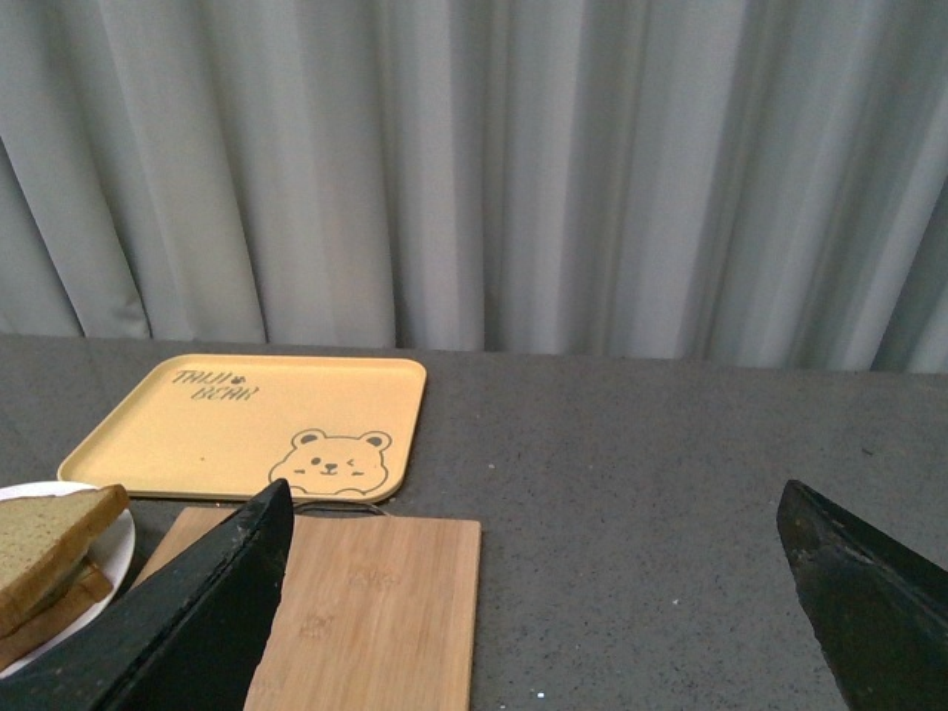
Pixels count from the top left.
What distance along the pointing axis separates the jaws from the plate at (113,548), in millimetres? -> 221 mm
Operator check: the plate at (113,548) left or right of TCP? -> Left
